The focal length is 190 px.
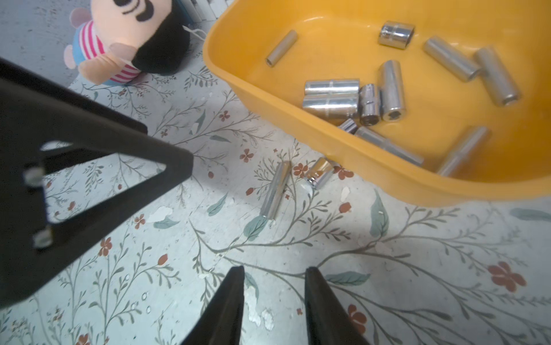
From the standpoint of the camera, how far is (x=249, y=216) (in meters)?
0.172

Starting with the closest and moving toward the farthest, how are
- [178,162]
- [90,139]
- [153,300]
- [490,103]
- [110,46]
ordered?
[90,139] → [178,162] → [490,103] → [153,300] → [110,46]

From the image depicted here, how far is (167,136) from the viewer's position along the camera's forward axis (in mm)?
247

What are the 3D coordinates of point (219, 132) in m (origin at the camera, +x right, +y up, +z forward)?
(-0.061, 0.040, 0.222)

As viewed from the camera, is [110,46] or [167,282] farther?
[110,46]

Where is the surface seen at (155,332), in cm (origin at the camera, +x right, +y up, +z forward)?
(-9.7, -12.5, 15.8)

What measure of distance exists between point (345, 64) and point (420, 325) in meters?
0.204

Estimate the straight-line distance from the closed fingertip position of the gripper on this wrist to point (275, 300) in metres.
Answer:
0.060

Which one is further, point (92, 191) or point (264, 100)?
point (92, 191)

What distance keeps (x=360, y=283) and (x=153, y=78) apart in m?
0.374

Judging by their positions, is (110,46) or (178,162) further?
(110,46)

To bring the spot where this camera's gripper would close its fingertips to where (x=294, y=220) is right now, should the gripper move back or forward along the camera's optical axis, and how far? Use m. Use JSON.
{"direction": "forward", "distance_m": 0.064}

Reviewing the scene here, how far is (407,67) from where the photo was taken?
6.90 inches

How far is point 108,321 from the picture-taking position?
0.574 feet

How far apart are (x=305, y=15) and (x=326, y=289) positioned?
0.267 metres

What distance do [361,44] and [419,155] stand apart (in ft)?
0.410

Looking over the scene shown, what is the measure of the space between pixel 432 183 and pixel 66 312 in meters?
0.321

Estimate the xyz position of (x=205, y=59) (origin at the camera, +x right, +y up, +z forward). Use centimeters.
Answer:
(-5.8, 8.8, 16.5)

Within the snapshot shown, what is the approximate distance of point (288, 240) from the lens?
0.505ft

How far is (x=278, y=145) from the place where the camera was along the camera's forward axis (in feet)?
0.628

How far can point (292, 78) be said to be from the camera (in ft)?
0.697

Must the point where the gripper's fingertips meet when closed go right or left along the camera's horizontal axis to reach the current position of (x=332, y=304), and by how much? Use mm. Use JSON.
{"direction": "right", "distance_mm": 21}

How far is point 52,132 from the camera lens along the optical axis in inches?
2.54

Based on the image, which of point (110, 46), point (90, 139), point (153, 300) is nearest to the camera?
point (90, 139)

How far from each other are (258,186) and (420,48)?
7.52 inches

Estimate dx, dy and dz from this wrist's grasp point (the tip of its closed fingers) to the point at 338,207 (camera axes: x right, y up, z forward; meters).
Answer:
(0.051, 0.022, 0.057)

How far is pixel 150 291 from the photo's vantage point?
17.3 centimetres
